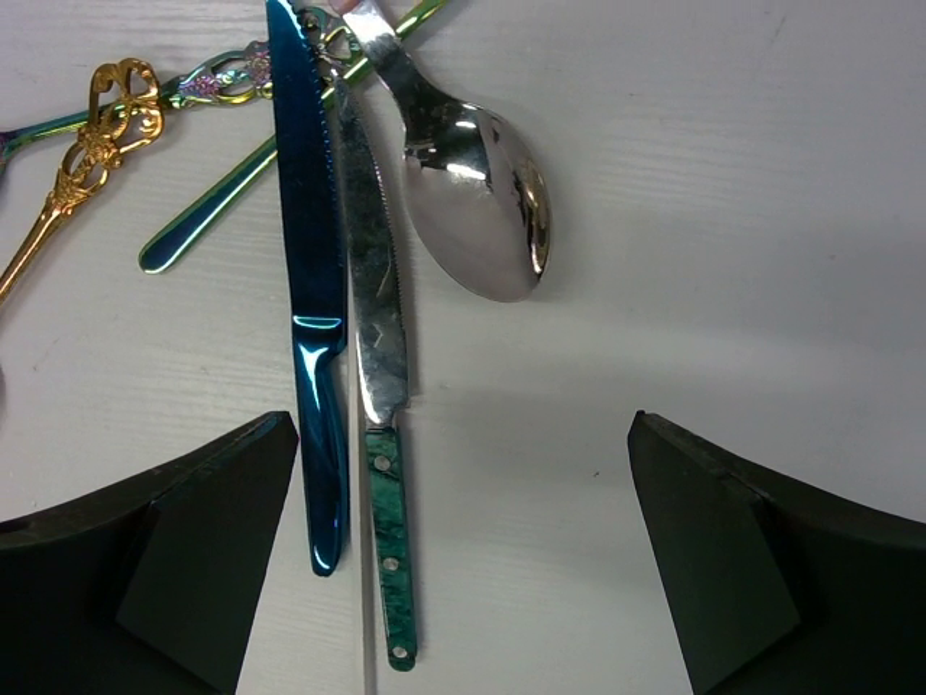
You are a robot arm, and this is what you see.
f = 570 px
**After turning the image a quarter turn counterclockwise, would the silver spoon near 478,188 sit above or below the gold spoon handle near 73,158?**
Above

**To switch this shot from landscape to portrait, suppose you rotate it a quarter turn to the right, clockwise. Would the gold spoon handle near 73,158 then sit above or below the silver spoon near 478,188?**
Above

